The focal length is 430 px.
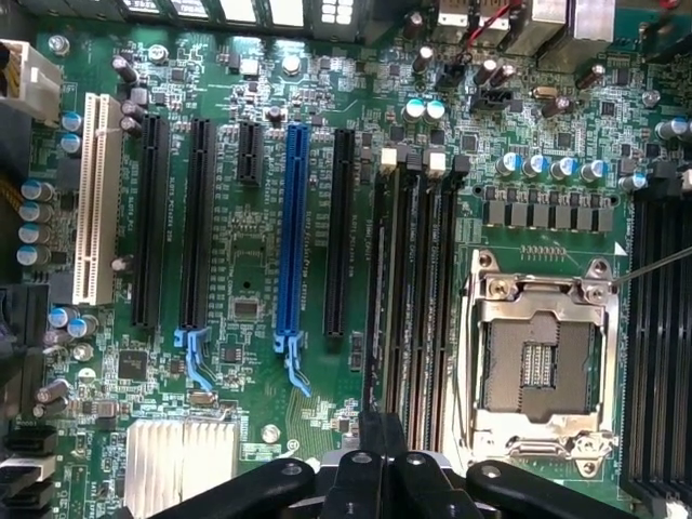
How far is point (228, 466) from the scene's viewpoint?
18.2 cm

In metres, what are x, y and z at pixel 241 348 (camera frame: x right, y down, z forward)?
(-0.046, 0.037, 0.189)

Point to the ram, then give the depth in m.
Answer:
(394, 368), 0.191 m

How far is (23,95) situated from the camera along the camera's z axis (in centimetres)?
16.1

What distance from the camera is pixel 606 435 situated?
198 millimetres

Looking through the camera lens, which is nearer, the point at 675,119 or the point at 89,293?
the point at 89,293

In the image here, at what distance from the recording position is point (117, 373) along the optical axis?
186 mm

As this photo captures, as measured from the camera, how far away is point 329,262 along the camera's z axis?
18.6cm

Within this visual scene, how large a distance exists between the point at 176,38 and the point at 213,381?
0.504ft

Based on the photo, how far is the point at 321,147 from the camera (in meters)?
0.193

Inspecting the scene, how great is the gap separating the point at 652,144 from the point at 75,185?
0.869 ft

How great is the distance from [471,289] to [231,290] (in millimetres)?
108

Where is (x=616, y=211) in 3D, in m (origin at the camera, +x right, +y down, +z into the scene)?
(0.130, -0.025, 0.201)

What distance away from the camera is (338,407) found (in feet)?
0.630

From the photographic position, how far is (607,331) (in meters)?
0.199

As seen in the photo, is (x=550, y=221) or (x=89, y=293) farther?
(x=550, y=221)

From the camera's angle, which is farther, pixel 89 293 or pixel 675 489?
pixel 675 489

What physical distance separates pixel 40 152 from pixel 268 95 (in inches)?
4.03

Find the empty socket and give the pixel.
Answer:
(537,362)
